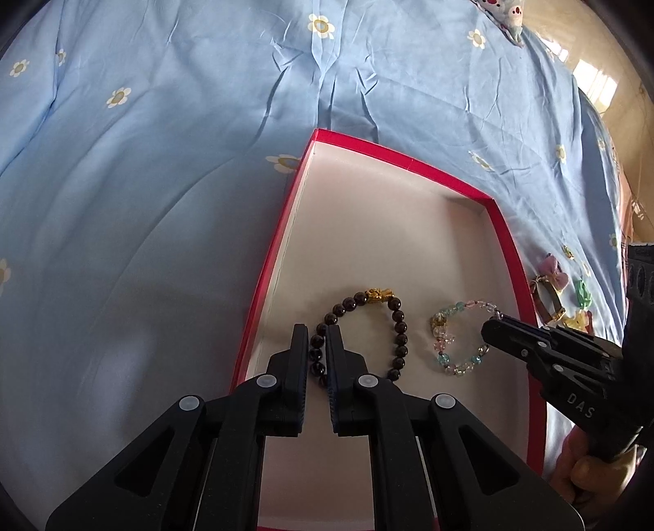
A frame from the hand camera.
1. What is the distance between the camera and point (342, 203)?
194 mm.
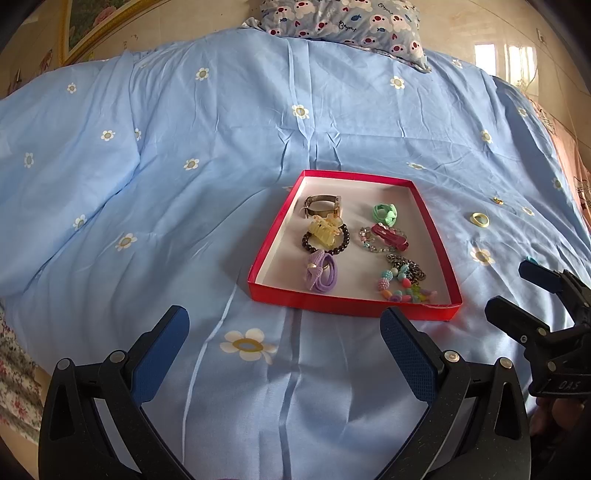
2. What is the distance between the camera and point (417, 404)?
116 mm.
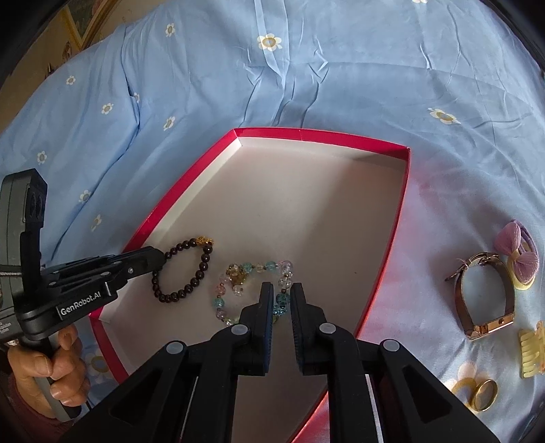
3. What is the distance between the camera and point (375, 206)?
152 mm.
